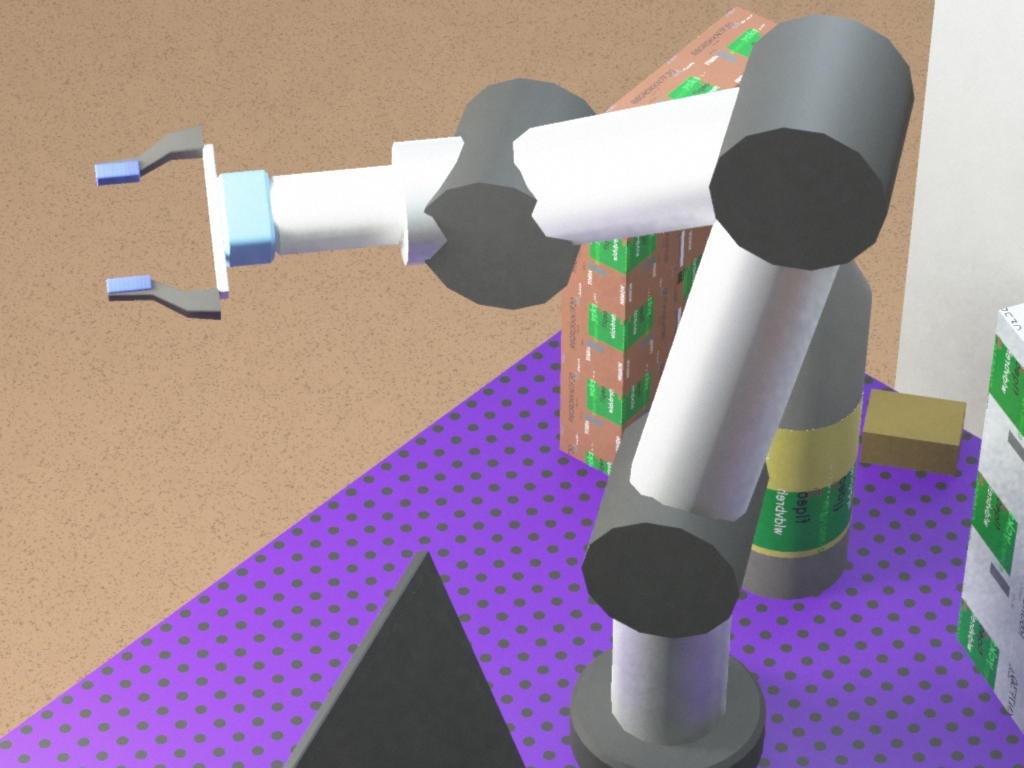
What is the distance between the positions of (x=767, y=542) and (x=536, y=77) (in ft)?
5.833

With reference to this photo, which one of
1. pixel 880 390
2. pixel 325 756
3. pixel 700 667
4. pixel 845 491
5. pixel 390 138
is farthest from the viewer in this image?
pixel 390 138

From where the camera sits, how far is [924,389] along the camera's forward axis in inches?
114.63

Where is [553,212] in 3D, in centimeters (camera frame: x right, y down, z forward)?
(2.4, -9.9, 190.6)

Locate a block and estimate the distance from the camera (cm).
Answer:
[913,432], 230.2 cm

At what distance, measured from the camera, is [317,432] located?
3.446 metres

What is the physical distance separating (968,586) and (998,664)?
5.4cm

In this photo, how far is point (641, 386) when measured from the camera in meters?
2.273

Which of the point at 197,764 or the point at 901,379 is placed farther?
the point at 901,379

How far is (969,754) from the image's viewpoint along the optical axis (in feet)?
6.962

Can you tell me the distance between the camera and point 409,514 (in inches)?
89.97

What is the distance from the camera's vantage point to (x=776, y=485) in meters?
2.155

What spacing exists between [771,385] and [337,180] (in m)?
0.288

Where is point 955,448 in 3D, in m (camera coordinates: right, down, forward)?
(0.307, 0.045, 2.296)

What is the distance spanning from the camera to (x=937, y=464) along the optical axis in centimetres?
230.9

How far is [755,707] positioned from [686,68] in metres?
0.431

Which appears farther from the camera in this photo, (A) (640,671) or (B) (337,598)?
(B) (337,598)

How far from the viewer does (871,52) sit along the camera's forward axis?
1.780m
